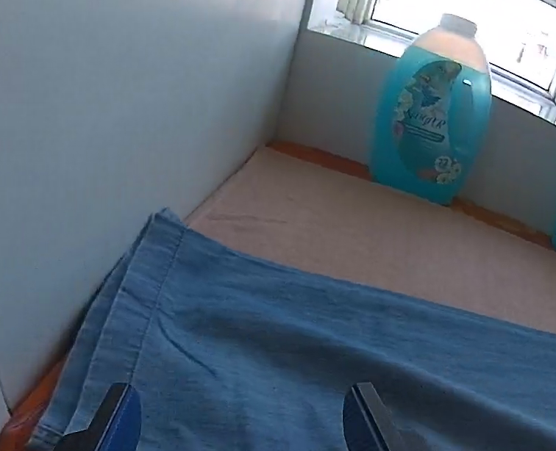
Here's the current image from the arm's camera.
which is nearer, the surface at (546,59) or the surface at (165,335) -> surface at (165,335)
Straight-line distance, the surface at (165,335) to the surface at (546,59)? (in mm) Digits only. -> 1495
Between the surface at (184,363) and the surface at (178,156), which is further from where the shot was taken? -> surface at (178,156)
